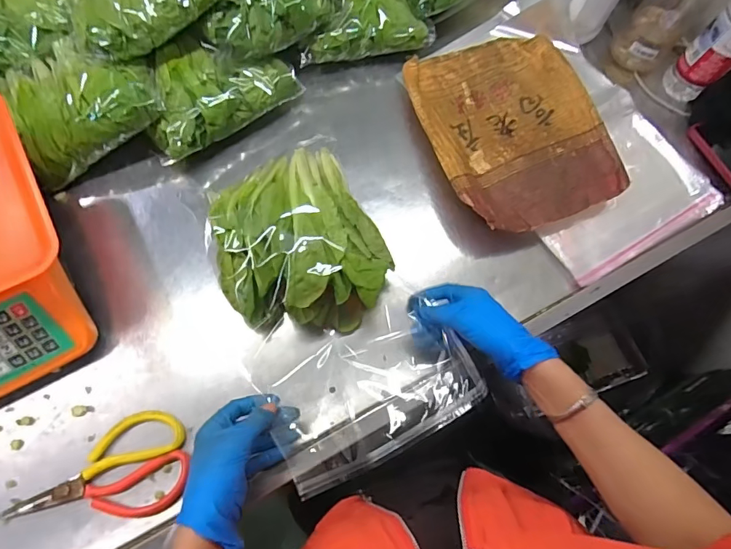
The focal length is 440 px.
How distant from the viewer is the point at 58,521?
1.436ft

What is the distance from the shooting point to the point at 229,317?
0.516m

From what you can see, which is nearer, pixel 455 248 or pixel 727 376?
pixel 455 248

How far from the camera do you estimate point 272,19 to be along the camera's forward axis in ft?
1.816

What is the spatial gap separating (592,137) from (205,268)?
536 millimetres

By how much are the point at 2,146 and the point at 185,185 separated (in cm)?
18.8

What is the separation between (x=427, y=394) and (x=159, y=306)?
327mm

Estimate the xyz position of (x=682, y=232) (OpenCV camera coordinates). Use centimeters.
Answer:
(41.8, -5.5, 58.2)

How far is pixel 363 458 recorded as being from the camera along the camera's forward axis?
0.435 meters

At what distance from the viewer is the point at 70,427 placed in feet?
1.549

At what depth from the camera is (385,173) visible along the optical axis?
600 mm

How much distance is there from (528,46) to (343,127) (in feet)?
1.018

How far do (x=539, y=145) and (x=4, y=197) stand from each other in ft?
2.031

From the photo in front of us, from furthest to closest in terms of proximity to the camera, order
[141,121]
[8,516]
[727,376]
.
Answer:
[727,376] > [141,121] > [8,516]

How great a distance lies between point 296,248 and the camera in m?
0.462

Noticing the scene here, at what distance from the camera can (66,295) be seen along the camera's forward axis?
0.464 m

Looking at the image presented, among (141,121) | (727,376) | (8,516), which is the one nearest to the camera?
(8,516)

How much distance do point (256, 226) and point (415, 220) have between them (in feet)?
0.694

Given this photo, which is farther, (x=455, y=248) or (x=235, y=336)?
(x=455, y=248)

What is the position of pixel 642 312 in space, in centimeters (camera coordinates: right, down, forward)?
(59.2, 8.1, 94.5)

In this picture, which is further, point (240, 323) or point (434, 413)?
point (240, 323)

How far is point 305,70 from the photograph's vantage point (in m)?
0.641

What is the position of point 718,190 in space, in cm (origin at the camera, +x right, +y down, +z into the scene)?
(47.8, -11.4, 59.9)
